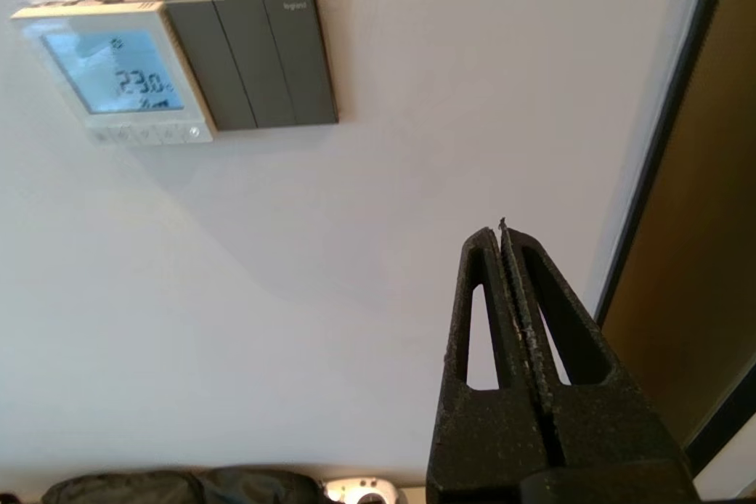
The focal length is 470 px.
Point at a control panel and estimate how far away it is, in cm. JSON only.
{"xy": [115, 72], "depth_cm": 32.2}
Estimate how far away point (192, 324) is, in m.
0.540
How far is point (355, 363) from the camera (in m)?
0.607
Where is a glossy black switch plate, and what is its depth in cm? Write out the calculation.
Pixel: (263, 61)
Opposite edges: (190, 65), (325, 56)
Span in the image = √((325 − 190)² + (65 − 56)²) = 135 px
True span ≈ 9.4 cm
Depth = focal length × true span ÷ span in the image = 470 × 9.4 ÷ 135 = 32.7 cm
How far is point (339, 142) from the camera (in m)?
0.388
